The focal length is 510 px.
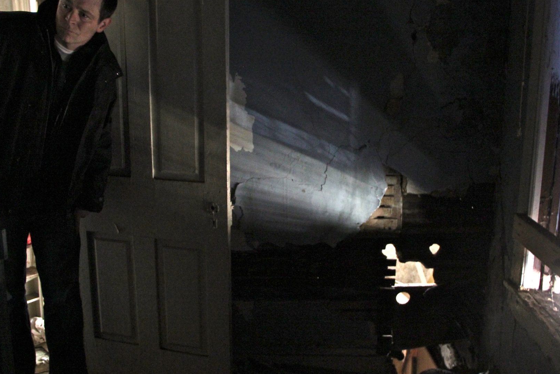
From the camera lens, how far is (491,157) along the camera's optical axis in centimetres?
242

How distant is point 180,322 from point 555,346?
1.52 metres

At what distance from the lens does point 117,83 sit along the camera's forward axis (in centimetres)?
220

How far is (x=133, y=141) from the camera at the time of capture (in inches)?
87.4

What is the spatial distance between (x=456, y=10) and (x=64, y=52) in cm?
167

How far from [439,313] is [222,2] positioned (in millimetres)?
1834

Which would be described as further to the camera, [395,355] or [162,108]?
[395,355]

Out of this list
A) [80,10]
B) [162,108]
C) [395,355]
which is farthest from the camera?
[395,355]

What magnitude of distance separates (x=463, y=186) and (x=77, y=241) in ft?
5.83

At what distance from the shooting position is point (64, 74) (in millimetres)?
1930

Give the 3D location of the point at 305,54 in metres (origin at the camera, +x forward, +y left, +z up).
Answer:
(2.34, -0.12, 0.61)

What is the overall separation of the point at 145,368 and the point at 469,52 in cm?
211

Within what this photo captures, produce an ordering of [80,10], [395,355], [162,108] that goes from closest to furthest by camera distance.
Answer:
[80,10]
[162,108]
[395,355]

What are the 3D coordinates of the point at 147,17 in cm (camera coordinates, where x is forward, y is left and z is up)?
(212, 55, 70)

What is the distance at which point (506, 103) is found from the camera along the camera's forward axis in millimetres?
2326

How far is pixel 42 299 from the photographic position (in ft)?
8.68

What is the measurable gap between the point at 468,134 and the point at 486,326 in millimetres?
927

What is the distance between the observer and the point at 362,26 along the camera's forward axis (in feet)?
7.60

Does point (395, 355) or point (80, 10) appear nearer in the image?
point (80, 10)

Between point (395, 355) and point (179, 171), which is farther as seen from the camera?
point (395, 355)

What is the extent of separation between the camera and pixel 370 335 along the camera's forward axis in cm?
261

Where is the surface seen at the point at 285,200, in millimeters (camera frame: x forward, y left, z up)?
(2472, -28, -63)

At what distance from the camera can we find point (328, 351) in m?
2.62
